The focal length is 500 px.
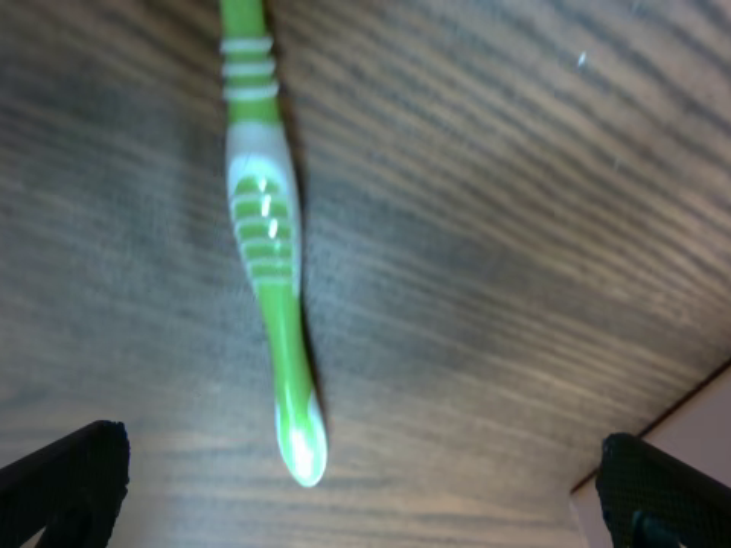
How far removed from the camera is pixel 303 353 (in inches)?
4.68

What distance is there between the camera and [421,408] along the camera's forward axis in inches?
5.63

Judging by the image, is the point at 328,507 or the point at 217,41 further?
the point at 328,507

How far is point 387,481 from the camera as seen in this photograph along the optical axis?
0.538 ft

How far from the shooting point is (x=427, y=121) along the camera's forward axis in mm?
94

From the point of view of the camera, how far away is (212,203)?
0.334ft

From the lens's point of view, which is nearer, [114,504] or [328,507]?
[114,504]

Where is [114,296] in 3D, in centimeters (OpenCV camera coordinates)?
(-5.8, 0.5, 11.4)

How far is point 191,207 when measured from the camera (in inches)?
4.02

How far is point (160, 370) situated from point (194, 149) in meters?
0.063

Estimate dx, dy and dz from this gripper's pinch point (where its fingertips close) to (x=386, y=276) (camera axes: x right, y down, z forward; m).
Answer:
(0.007, -0.034, 0.020)

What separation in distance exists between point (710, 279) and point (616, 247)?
1.12 inches

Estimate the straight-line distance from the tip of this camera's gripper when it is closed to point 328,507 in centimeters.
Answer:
9.1

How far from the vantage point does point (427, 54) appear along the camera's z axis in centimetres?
8.7

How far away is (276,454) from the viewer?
0.153 metres

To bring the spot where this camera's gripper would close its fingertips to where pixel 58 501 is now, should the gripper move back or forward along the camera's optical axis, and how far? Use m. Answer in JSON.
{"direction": "back", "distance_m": 0.021}

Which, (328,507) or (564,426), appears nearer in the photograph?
(564,426)

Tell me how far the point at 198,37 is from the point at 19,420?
12.1 centimetres

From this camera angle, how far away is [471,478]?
0.166 m

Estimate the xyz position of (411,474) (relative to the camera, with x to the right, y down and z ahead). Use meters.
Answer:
(0.015, 0.066, 0.162)

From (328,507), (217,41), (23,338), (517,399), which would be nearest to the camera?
(217,41)

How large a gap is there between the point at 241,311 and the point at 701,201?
10.6 cm

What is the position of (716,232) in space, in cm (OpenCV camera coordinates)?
(8.0, -0.9, 11.2)

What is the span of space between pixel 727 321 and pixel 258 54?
13.1cm

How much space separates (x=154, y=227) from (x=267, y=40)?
0.153ft

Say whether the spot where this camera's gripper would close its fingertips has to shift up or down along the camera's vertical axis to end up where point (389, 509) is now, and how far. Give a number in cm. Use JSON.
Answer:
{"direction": "down", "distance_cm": 4.9}

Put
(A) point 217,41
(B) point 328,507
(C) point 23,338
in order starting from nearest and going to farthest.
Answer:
(A) point 217,41 → (C) point 23,338 → (B) point 328,507
